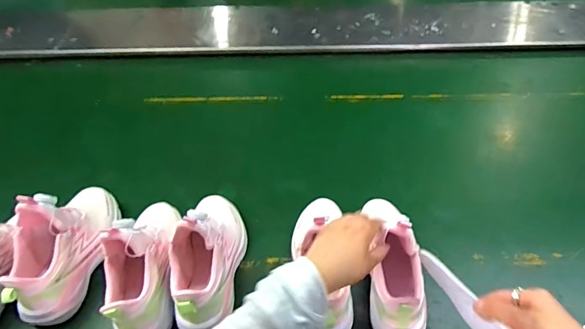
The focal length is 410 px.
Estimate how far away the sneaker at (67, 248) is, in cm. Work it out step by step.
Opposite edges: (50, 195), (50, 326)
Physical span across the line of sight: about 20.8 cm
Apparent span = 326 - 195 = 131 px
Depth = focal length * physical span / apparent span = 410 * 20.8 / 131 = 65.1 cm
